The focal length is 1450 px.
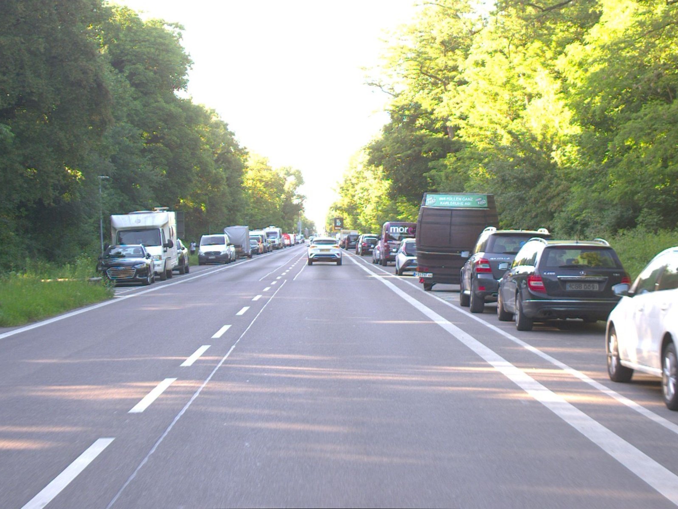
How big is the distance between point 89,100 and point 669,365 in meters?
39.2

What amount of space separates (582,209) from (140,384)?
44485 mm

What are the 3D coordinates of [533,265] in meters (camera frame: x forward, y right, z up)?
(23.86, 3.20, -0.18)

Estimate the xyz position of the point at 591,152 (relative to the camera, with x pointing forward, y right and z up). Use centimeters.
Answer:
(5651, 982, 391)

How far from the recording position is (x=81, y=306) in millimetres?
31579

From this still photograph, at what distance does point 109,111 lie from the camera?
52732 millimetres

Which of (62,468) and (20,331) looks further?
(20,331)

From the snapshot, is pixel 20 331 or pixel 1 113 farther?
pixel 1 113

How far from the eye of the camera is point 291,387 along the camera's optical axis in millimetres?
14456

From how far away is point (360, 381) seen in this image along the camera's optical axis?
592 inches

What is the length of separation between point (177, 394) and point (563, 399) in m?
3.65

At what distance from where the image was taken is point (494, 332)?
890 inches

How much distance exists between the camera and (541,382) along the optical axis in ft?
49.5

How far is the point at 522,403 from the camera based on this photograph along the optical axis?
1332cm

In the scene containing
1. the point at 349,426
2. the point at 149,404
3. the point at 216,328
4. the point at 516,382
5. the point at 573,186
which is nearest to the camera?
the point at 349,426

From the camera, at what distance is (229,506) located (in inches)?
324

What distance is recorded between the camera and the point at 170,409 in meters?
12.5

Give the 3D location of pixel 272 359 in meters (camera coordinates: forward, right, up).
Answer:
(17.69, -0.82, -1.27)

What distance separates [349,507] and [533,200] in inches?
2390

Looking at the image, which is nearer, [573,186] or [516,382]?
[516,382]

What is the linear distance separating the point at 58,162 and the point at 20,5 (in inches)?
211

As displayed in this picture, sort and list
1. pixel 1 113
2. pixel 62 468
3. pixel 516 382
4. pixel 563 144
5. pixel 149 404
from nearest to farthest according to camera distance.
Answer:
pixel 62 468 < pixel 149 404 < pixel 516 382 < pixel 1 113 < pixel 563 144

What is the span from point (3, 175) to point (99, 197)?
2350 cm
